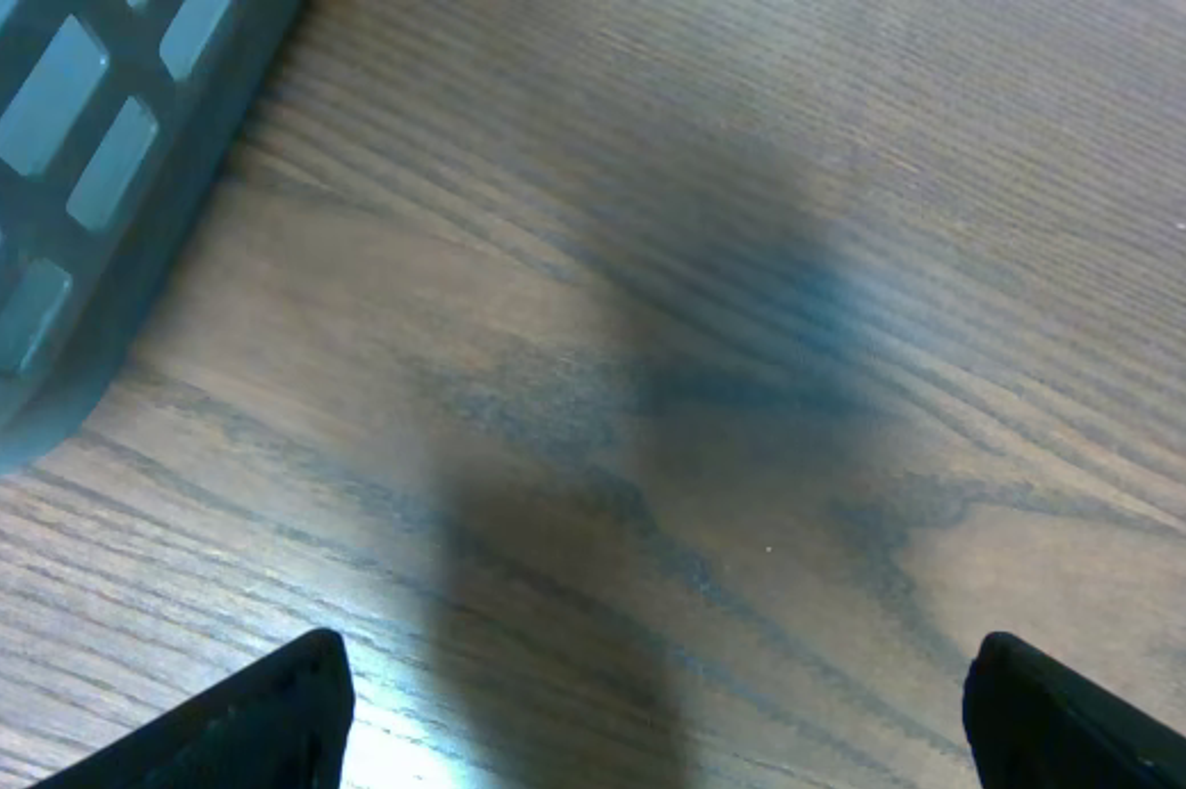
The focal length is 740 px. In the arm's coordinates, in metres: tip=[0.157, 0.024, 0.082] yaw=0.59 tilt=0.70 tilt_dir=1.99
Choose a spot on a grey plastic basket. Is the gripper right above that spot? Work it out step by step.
Grey plastic basket: pixel (55, 206)
Spot straight below the gripper: (592, 631)
Offset right in the image ≈ -0.104 m
Offset up in the image ≈ 0.077 m
Image right, in the arm's axes = (cos(yaw), sin(yaw)) = (cos(0.59), sin(0.59)) = (0.831, 0.556)
Image up, in the arm's axes = (-sin(yaw), cos(yaw)) = (-0.556, 0.831)
Move = offset right · image right + offset up · image up = -0.104 · (0.831, 0.556) + 0.077 · (-0.556, 0.831) = (-0.129, 0.006) m
Goal = tip + move = (0.157, 0.024) + (-0.129, 0.006) = (0.028, 0.030) m
Distance to move = √((-0.129)² + 0.006²) = 0.129 m
Lined up (within 0.02 m)? 0.129 ≥ 0.02, so no
